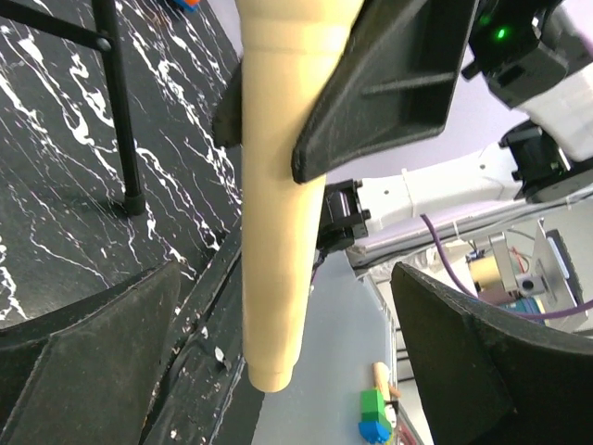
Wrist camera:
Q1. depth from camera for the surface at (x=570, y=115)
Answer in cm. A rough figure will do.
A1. 32

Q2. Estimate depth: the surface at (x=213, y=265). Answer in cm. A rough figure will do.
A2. 42

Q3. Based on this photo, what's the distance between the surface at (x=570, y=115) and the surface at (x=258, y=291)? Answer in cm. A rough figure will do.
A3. 34

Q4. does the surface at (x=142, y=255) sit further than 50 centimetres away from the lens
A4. No

